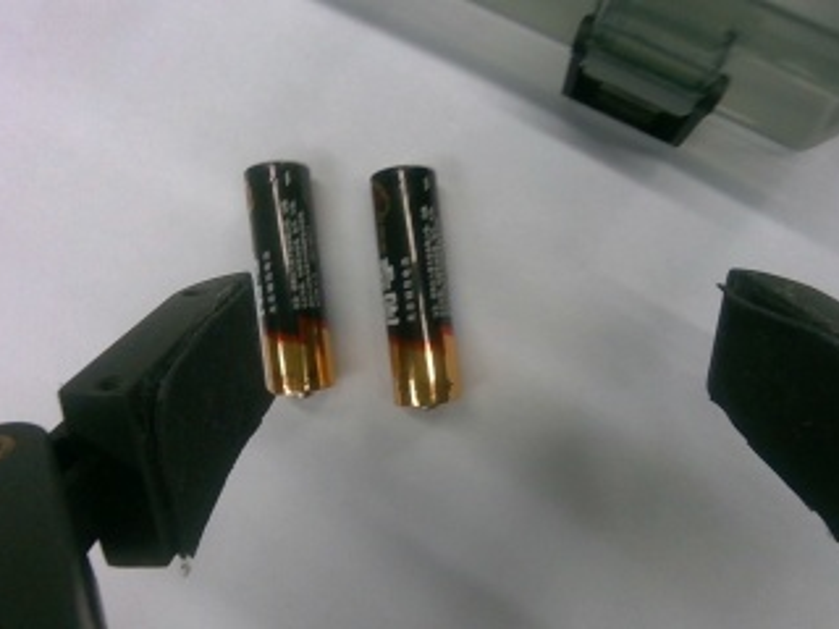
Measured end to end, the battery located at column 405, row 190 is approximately 5.0 centimetres.
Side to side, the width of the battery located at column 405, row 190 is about 1.3 centimetres.
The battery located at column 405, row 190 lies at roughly 11.6 centimetres from the camera.
